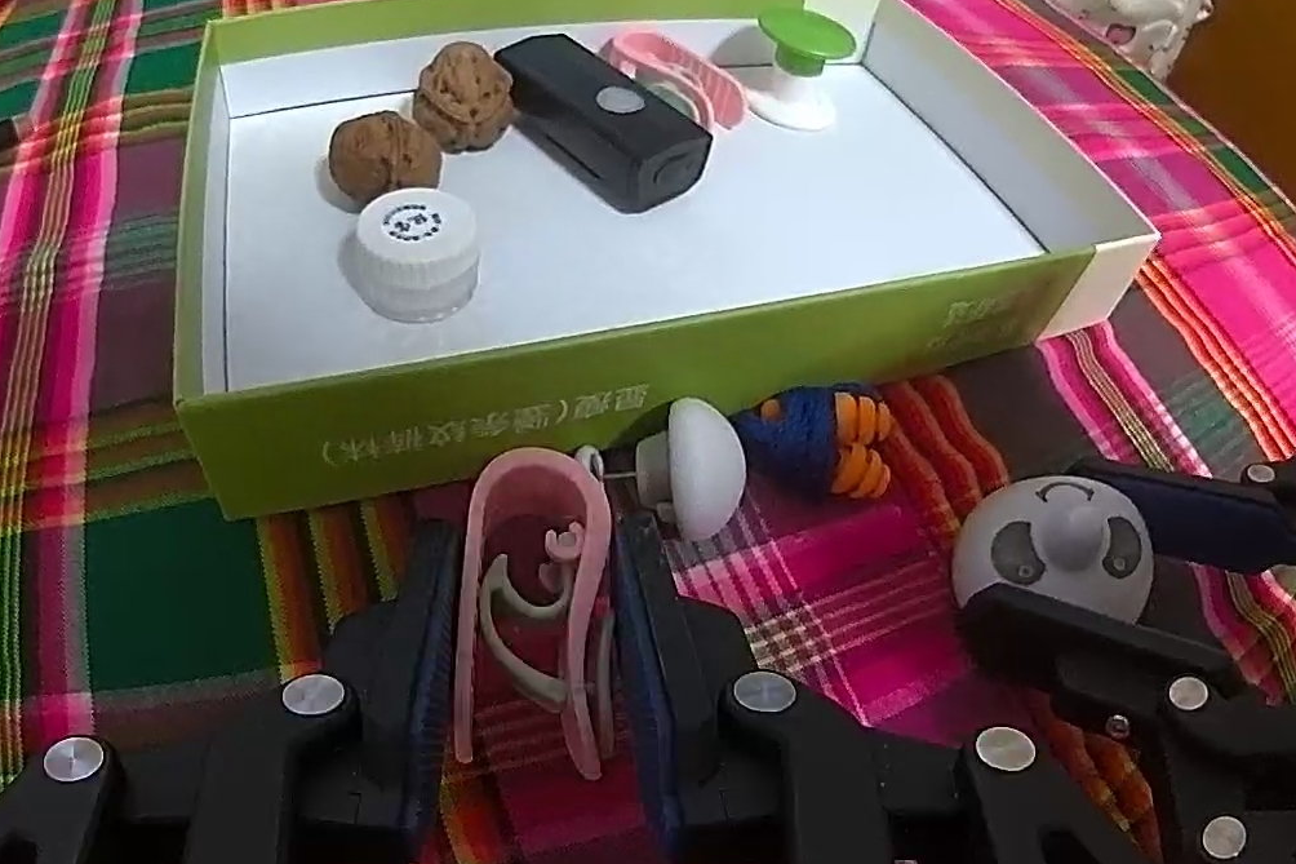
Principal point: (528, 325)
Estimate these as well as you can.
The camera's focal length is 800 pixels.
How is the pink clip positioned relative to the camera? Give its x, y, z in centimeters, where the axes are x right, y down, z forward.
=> (0.1, 2.5, 12.3)
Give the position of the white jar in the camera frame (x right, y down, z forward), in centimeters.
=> (-2.4, -1.7, 16.2)
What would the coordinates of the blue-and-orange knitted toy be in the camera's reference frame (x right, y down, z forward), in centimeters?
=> (5.7, 2.1, 14.4)
